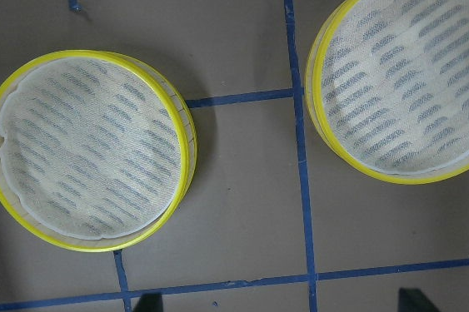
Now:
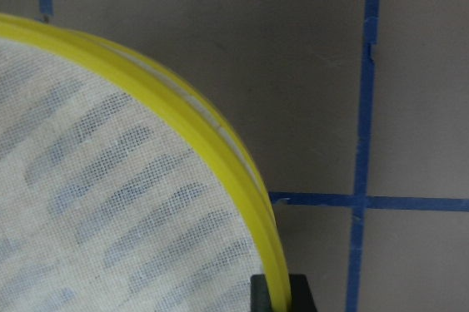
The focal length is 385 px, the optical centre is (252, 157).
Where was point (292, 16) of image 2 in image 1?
out of view
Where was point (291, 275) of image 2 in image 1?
on the gripper
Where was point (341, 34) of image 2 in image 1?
out of view
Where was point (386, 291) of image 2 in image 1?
out of view
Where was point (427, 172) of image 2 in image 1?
out of view
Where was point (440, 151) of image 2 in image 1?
out of view
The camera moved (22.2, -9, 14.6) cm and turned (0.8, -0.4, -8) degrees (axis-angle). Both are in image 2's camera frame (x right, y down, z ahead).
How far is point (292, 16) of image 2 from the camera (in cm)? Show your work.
Match in image 1: out of view, so can't triangulate
Depth ≈ 27.8 cm
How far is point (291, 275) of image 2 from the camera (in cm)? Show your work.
Match in image 1: it moves with the camera, so can't triangulate
Depth ≈ 15.7 cm
